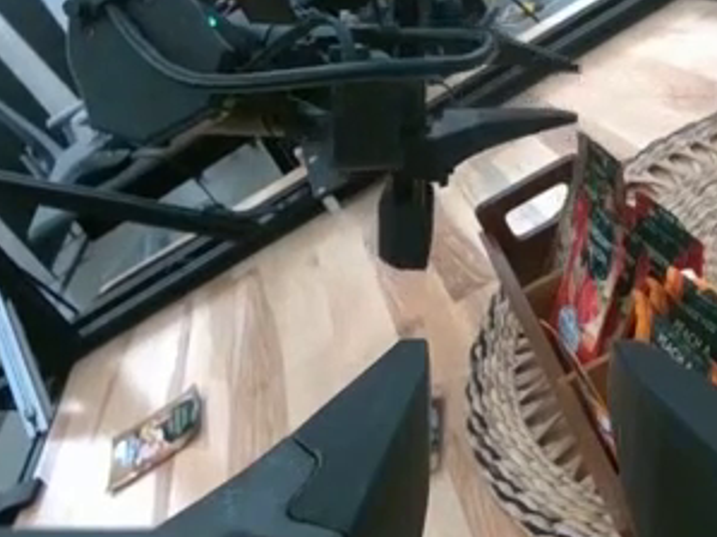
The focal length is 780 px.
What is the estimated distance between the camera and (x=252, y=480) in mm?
70

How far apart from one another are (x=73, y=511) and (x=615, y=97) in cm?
52.6

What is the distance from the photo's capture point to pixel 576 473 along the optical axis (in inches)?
13.49

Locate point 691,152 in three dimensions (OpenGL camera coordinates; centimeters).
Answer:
(22.5, 7.8, -50.1)

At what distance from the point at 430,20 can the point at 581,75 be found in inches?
15.30

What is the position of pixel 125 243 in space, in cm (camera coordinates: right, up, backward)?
(-27.1, 3.1, -95.2)

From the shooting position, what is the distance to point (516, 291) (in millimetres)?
403

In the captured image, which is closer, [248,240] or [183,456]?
[183,456]

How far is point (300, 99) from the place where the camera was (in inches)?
14.78

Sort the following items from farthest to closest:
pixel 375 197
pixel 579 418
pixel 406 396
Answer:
1. pixel 375 197
2. pixel 579 418
3. pixel 406 396

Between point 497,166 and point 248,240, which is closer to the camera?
point 497,166

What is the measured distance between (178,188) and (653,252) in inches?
36.21

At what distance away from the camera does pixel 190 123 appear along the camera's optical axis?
12.63 inches

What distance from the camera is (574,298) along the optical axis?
0.355 metres

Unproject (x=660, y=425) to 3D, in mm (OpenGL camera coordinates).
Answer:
(34, -17, -84)

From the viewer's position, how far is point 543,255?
1.518 ft

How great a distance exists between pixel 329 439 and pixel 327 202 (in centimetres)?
70.5

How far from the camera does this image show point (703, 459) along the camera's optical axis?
73mm

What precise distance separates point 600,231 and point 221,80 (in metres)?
0.173

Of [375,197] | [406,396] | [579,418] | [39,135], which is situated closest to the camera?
[406,396]

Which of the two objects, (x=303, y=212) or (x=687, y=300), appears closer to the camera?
(x=687, y=300)

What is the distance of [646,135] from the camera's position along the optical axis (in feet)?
1.833

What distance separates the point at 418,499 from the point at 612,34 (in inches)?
29.73
